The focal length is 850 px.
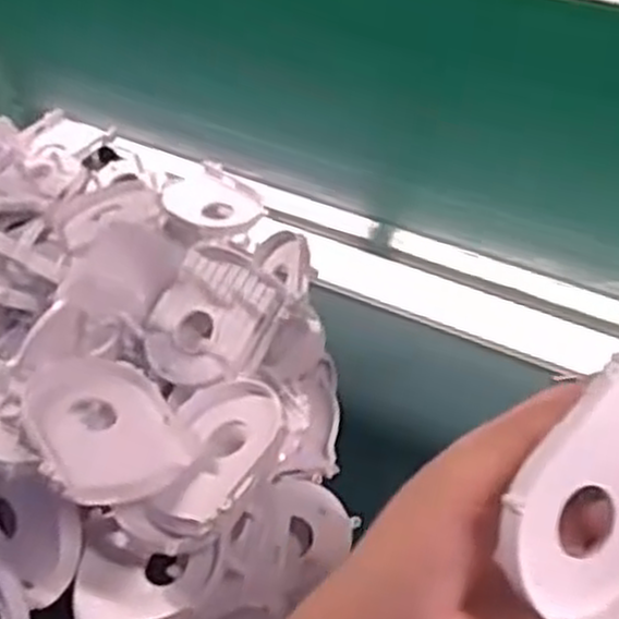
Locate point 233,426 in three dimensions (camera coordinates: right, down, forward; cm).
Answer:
(-3.8, 6.2, 44.6)

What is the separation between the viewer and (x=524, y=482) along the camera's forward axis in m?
0.24

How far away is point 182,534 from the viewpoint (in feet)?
1.36

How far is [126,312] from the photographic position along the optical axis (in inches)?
19.73

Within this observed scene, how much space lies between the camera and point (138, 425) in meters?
0.44

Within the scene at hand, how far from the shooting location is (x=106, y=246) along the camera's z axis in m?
0.50

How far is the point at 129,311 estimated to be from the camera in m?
0.50

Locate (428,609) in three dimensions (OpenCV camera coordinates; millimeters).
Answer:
(38, 94, 258)

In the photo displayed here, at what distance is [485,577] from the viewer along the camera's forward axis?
262 millimetres

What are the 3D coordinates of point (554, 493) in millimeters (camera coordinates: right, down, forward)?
(74, 56, 247)

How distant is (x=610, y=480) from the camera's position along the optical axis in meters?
0.26

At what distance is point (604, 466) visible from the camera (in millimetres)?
256
